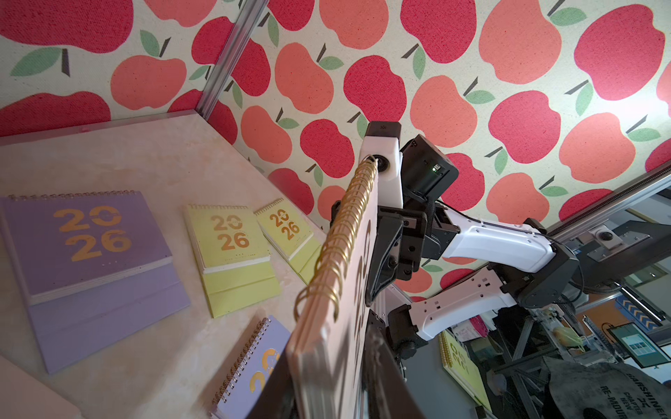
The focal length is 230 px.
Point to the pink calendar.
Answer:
[326,344]

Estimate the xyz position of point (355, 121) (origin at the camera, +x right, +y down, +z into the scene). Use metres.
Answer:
(0.070, -0.228, 0.684)

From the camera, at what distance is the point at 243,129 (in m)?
0.767

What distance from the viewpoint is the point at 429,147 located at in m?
0.267

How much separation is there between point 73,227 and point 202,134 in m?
0.389

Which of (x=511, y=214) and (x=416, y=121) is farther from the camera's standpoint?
(x=511, y=214)

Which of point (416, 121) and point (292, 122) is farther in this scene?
point (292, 122)

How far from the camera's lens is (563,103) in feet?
1.873

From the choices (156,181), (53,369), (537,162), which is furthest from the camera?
(537,162)

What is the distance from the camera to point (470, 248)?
32.6 cm

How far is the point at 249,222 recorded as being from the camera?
556 millimetres

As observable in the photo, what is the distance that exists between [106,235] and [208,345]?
21.6 centimetres

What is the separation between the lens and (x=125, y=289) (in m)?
0.331

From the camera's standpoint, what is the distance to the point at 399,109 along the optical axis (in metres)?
0.648

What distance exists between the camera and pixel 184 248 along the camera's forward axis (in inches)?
16.86

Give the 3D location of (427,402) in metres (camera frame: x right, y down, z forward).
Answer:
(0.254, 0.488, 0.618)

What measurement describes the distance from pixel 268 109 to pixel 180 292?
539mm

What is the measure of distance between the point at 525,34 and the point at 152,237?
0.856 metres
